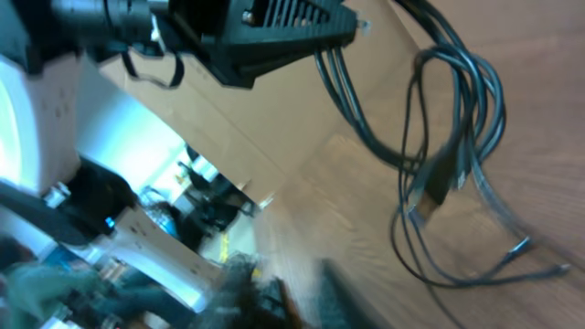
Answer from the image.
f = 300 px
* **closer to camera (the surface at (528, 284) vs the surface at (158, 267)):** The surface at (528, 284)
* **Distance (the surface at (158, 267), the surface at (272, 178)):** 0.659 m
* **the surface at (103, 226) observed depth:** 0.371 m
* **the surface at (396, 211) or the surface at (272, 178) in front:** The surface at (396, 211)
